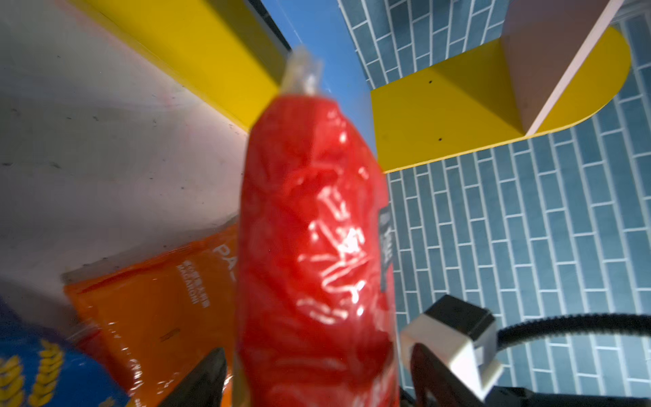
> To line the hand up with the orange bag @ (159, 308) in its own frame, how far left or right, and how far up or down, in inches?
Shift 4.8 inches to the left and 2.0 inches down.
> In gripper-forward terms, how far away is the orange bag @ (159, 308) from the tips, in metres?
Looks like 0.073 metres.
